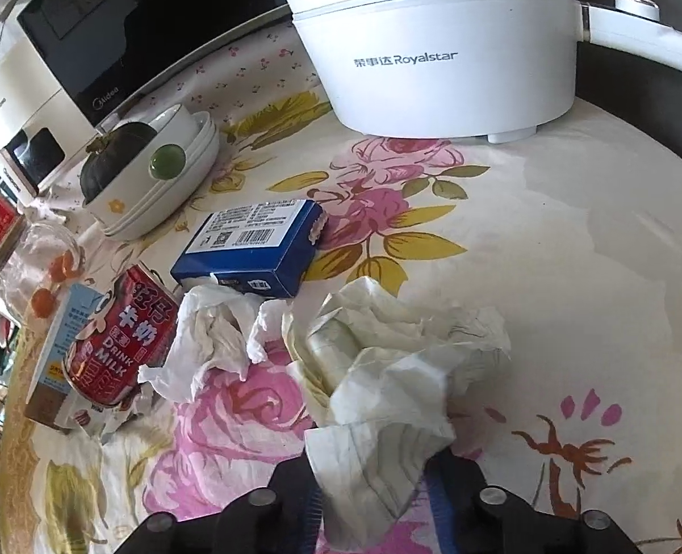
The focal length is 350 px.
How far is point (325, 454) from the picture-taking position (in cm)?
8.4

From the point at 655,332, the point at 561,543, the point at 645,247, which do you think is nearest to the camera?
the point at 561,543

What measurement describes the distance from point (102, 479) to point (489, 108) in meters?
0.35

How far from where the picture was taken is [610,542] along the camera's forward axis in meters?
0.04

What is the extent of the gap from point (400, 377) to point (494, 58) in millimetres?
194

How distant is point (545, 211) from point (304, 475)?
17.5 centimetres

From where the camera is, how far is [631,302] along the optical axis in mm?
118

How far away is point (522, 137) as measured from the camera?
0.22m

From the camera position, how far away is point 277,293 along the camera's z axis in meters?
0.18

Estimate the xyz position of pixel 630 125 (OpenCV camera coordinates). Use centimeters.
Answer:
(23.0, -14.3, 19.8)

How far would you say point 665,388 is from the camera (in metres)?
0.09

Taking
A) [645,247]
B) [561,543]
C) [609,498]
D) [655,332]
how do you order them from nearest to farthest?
[561,543]
[609,498]
[655,332]
[645,247]

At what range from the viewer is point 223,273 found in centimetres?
18.7

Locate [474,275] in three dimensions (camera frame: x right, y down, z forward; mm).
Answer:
(63, -2, 157)

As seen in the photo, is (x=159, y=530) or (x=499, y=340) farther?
(x=499, y=340)

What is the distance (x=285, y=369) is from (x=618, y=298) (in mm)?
160

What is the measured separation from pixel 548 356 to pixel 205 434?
0.535 ft

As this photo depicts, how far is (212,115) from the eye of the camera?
414 mm

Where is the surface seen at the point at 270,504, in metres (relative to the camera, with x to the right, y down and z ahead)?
(-0.018, 0.052, 0.069)

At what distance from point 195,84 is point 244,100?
73 mm

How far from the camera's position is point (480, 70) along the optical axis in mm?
175

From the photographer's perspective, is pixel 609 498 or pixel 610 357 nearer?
pixel 609 498
